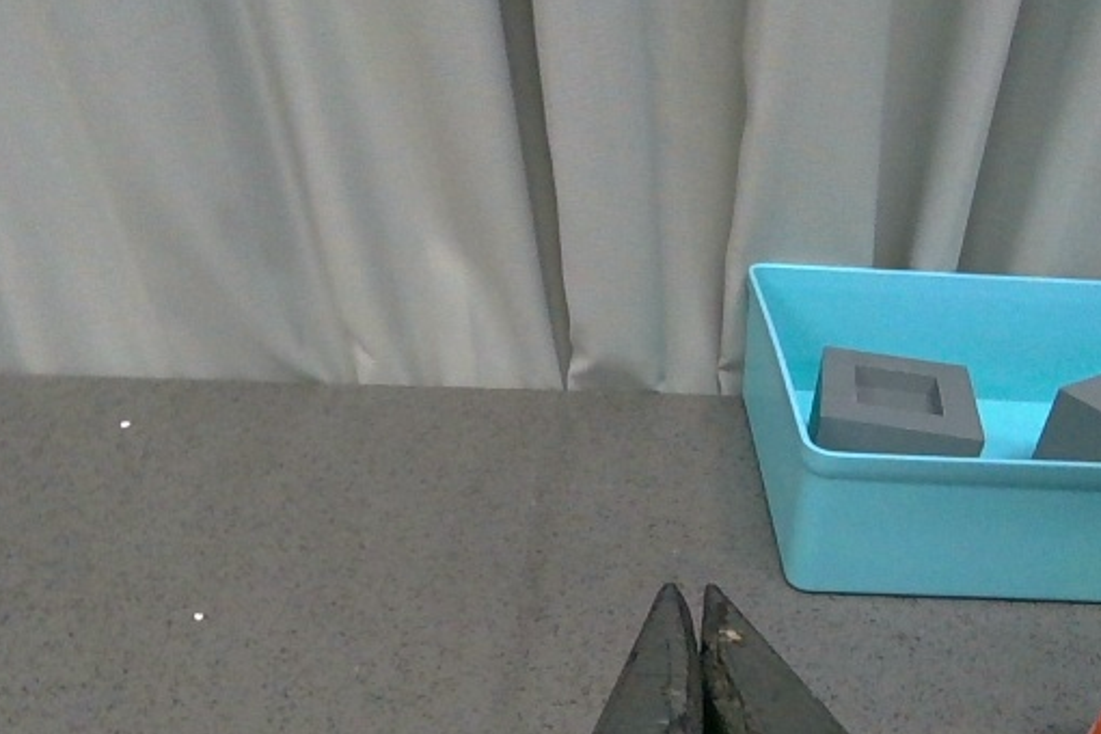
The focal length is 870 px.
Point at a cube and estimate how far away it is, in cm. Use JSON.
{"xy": [881, 402], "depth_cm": 52.8}
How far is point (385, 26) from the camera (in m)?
0.53
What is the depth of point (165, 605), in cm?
46.4
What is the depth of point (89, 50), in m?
0.53
